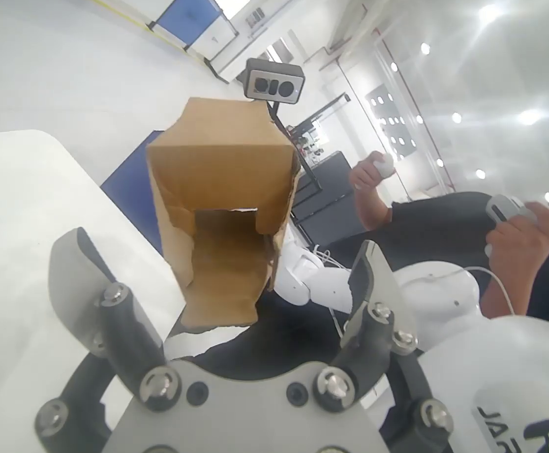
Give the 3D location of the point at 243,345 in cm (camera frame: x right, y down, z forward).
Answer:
(-10.8, 41.9, 80.6)

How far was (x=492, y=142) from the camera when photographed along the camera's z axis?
4.79m

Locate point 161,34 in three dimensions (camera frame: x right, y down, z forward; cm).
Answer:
(-200.1, -343.7, 388.9)

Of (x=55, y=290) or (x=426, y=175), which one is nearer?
(x=55, y=290)

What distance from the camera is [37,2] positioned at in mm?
1609

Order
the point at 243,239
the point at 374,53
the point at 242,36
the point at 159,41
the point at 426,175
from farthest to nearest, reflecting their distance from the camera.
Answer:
the point at 426,175 → the point at 374,53 → the point at 242,36 → the point at 159,41 → the point at 243,239

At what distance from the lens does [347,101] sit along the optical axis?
141.69 inches

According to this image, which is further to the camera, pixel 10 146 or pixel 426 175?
pixel 426 175

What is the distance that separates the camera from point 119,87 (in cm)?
210.5

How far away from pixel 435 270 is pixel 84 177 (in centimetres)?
80.2

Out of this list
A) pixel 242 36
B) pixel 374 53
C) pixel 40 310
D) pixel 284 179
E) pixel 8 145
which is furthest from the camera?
pixel 374 53

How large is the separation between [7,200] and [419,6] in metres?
6.53

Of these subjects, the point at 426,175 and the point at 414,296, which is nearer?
the point at 414,296

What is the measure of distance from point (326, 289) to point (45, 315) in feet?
1.68

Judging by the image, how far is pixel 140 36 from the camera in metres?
3.20

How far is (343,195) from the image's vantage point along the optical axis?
15.470ft

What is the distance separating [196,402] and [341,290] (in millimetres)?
431

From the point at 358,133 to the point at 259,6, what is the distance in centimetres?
377.0

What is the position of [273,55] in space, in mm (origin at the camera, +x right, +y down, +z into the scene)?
(-12, -4614, 6320)

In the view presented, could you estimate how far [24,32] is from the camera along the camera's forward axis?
1365 mm

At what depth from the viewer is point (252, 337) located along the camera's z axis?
798 millimetres

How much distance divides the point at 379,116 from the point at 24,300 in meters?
7.54

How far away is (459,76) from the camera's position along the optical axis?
15.021 ft
